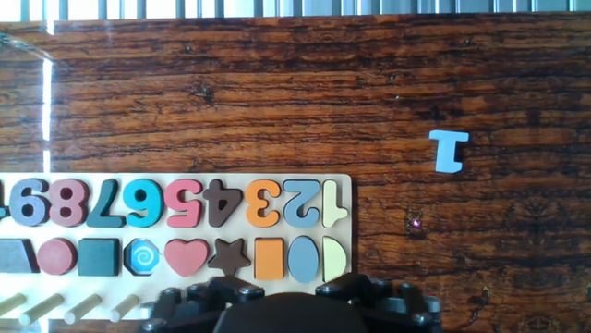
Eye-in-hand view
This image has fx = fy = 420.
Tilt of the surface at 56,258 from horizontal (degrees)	2°
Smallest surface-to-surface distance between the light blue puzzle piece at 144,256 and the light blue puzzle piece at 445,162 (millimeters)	289mm
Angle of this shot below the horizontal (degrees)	89°
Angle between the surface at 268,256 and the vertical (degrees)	85°
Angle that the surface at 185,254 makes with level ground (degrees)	2°
